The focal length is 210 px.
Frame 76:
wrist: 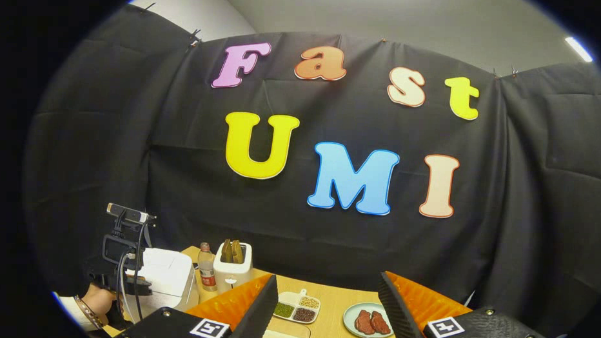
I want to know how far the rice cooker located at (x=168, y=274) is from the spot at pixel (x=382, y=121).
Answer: 100.1 centimetres.
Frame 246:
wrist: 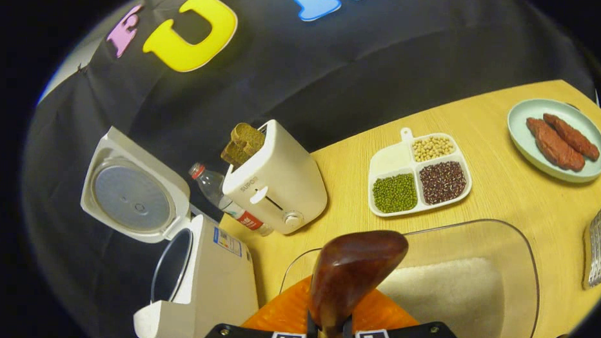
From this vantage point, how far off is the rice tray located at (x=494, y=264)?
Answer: 12.2 centimetres.
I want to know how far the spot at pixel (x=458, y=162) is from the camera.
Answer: 24.1 centimetres.
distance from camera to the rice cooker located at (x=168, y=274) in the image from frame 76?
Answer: 44.5 centimetres.
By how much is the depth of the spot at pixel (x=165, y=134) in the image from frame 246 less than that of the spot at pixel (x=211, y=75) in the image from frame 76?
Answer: 24.2 centimetres.
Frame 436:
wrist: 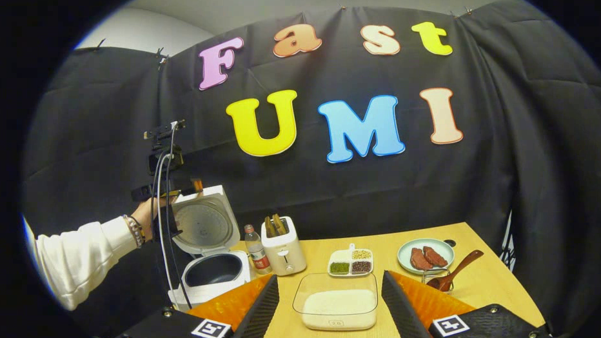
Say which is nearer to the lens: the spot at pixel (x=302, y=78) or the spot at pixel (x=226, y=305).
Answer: The spot at pixel (x=226, y=305).
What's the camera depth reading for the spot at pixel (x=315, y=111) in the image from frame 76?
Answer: 83.6 centimetres.
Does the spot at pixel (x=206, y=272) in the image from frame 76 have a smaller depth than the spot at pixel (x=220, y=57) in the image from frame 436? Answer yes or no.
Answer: Yes.
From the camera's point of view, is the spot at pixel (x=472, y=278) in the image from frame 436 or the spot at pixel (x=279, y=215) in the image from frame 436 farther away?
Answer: The spot at pixel (x=279, y=215) in the image from frame 436.
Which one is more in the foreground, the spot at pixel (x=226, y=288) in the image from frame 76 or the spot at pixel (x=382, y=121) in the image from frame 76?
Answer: The spot at pixel (x=226, y=288) in the image from frame 76.
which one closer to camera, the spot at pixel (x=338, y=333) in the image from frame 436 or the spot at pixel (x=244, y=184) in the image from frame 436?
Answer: The spot at pixel (x=338, y=333) in the image from frame 436.
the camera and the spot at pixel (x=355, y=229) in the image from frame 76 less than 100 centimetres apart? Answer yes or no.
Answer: Yes.
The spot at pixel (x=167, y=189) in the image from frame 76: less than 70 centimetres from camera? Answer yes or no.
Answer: No.
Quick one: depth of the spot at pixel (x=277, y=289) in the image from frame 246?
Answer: 29.8 centimetres.
